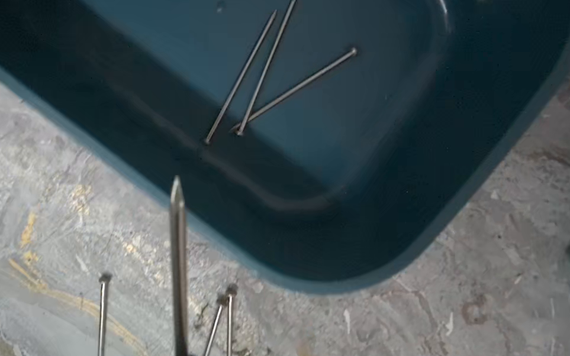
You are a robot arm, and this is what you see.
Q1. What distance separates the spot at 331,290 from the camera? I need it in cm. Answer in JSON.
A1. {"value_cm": 16.9}

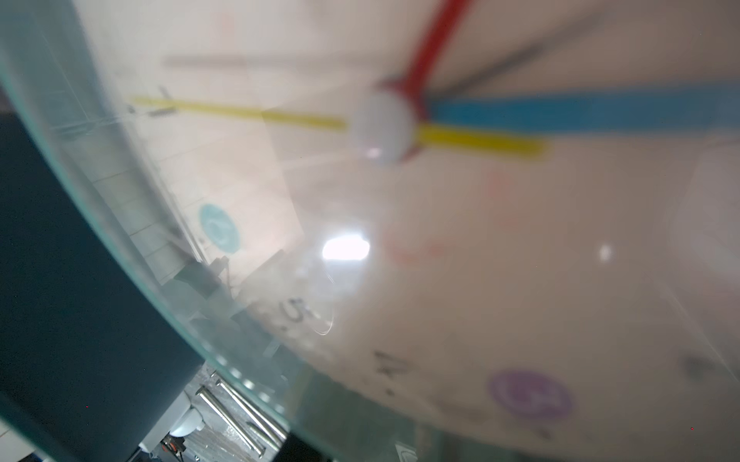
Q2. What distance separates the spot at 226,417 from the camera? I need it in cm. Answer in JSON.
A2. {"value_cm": 24.0}

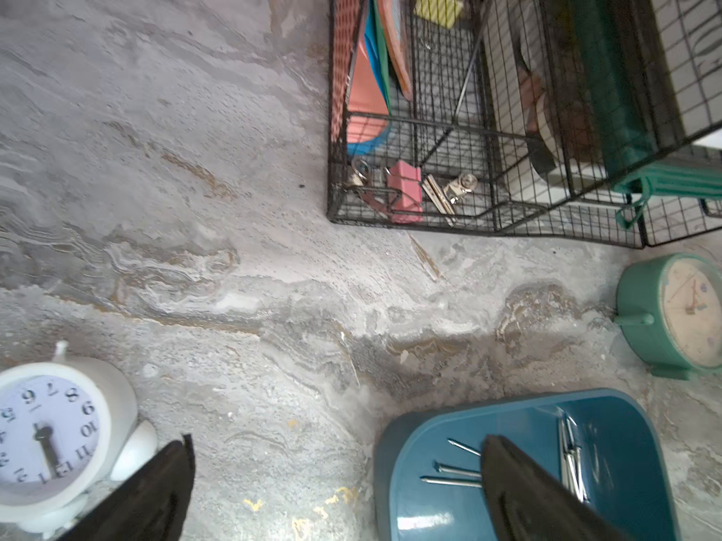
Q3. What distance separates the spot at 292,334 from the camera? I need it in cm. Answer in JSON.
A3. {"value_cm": 26.1}

